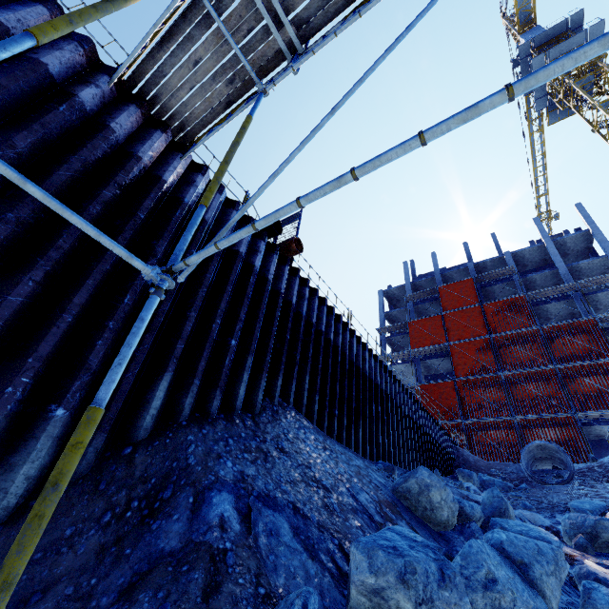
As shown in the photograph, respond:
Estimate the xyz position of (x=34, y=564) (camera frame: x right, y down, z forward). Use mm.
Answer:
(-2286, 2205, 2580)

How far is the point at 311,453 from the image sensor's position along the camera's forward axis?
549cm

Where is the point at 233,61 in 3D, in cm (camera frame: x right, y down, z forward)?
(-116, -399, 500)

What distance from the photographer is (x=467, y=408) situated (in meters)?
29.8

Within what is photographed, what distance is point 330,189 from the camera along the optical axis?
5.46 ft

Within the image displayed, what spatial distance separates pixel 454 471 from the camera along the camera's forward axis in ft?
56.4

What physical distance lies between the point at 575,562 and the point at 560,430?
2169cm

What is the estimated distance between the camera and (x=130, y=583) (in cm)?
253

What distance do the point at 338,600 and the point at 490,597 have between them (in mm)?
2469

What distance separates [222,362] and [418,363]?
109 ft

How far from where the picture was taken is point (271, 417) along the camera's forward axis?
5914 mm

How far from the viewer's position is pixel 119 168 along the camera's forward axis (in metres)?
4.81

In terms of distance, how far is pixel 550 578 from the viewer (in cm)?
455

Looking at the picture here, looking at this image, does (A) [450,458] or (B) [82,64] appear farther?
(A) [450,458]

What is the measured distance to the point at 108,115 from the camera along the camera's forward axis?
4977 millimetres

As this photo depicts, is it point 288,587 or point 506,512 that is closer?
point 288,587

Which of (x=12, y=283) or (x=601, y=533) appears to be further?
(x=601, y=533)

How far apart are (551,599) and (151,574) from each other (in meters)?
5.50

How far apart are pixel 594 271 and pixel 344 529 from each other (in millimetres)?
41599

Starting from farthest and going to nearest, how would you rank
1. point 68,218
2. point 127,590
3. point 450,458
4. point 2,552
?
point 450,458 → point 2,552 → point 127,590 → point 68,218

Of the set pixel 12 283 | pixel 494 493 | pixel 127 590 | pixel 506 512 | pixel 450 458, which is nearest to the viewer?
pixel 127 590

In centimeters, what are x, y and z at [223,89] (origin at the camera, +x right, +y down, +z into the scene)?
(-142, -375, 532)

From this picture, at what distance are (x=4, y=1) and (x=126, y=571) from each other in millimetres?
7097
